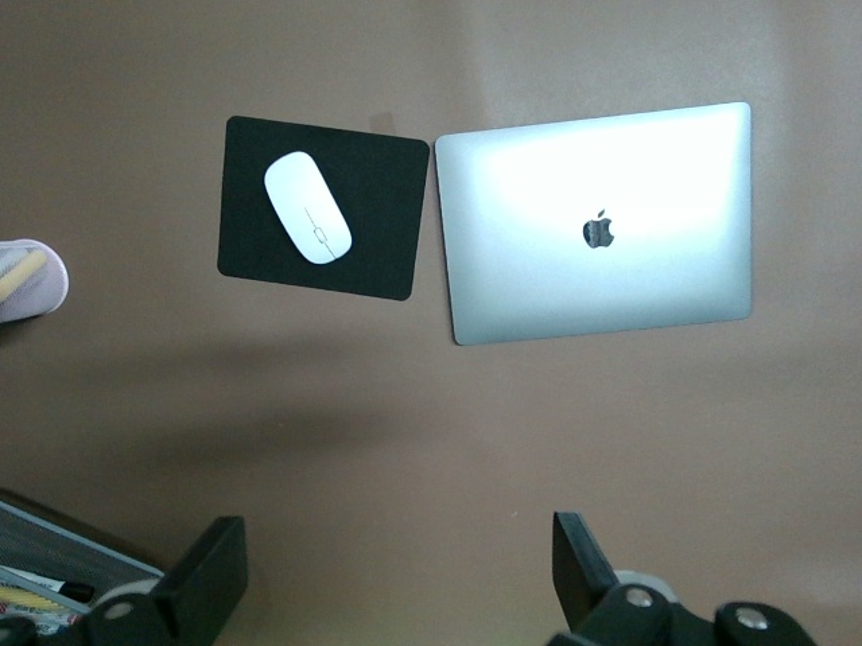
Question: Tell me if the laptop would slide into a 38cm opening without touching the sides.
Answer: yes

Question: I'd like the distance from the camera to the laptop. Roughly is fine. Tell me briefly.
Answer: Close to 52cm.

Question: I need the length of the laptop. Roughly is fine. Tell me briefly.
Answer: About 30cm, I think.

